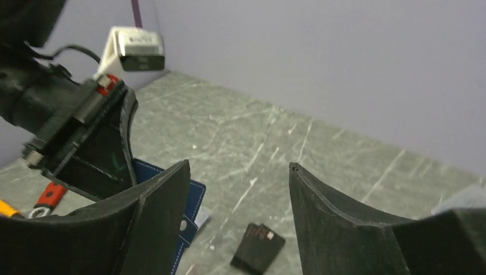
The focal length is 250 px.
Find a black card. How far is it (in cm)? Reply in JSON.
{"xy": [262, 243], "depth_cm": 43.6}
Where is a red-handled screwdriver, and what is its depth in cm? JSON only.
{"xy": [54, 192], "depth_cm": 49.6}
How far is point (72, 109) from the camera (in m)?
0.202
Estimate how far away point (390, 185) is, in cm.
54.1
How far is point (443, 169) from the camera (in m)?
0.578
